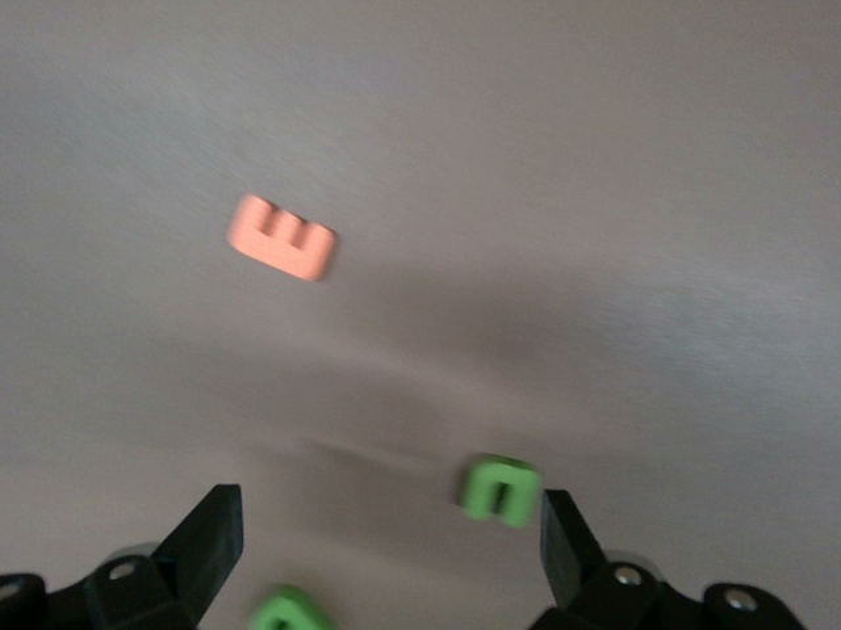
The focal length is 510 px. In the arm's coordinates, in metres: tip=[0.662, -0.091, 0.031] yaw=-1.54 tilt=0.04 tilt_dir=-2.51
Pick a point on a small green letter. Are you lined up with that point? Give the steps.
Small green letter: at (494, 475)
Where the gripper would land: (396, 469)
Error right in the image ≈ 0.038 m
Error up in the image ≈ 0.000 m
Image right, in the arm's axes = (cos(yaw), sin(yaw)) = (cos(-1.54), sin(-1.54)) = (0.031, -1.000)
Image up, in the arm's axes = (-sin(yaw), cos(yaw)) = (1.000, 0.031)
Move = error right * image right + error up * image up = 0.038 * (0.031, -1.000) + 0.000 * (1.000, 0.031) = (0.001, -0.038) m
Target = tip + move = (0.662, -0.091) + (0.001, -0.038) = (0.663, -0.129) m
Length of the move = sqrt(0.001^2 + (-0.038)^2) = 0.038 m
Lined up (within 0.02 m)? 0.038 >= 0.02, so no
